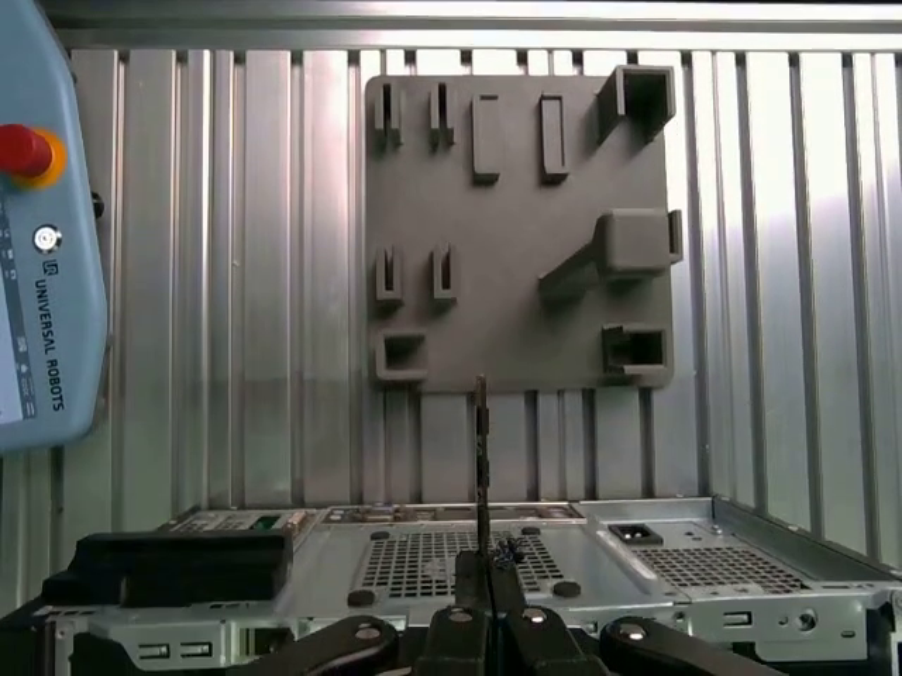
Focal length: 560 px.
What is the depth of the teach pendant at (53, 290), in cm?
35.0
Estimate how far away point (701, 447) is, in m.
0.384
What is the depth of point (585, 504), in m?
0.371
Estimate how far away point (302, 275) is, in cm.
37.9
